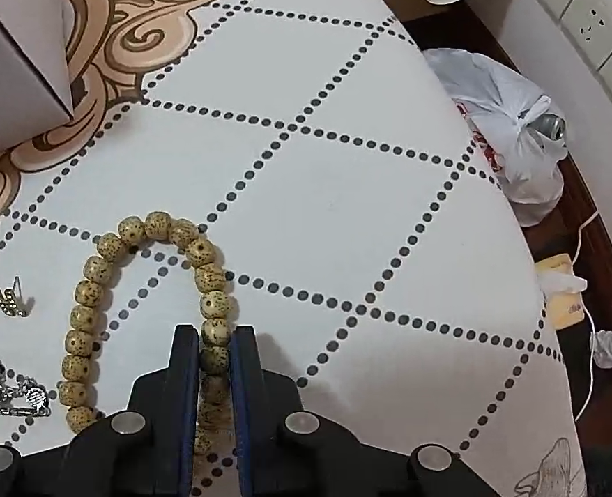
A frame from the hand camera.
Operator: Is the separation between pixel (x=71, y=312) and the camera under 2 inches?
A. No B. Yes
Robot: A. No
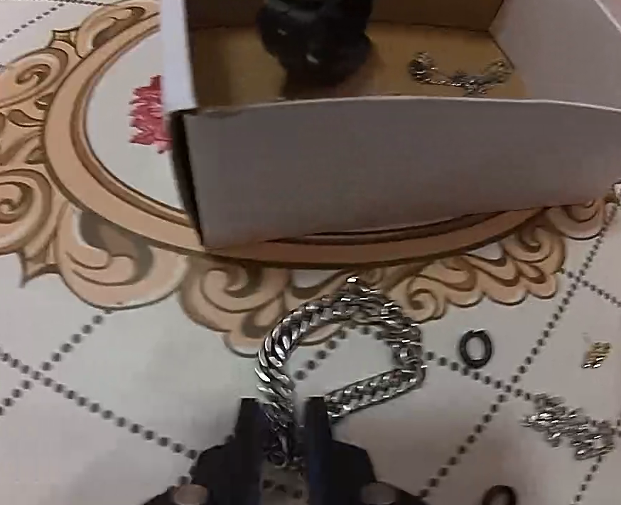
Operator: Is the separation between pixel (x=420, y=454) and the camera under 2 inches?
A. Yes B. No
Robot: B. No
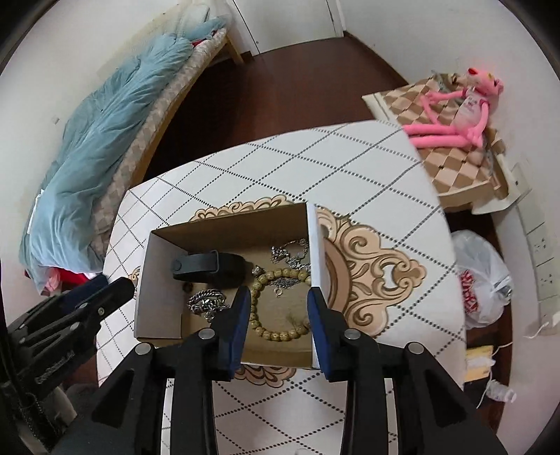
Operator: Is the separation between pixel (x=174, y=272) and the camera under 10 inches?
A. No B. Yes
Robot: B. Yes
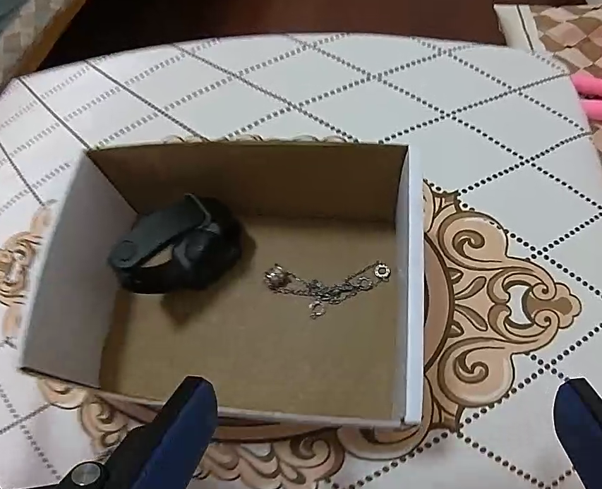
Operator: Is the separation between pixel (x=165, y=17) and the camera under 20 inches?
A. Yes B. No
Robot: B. No
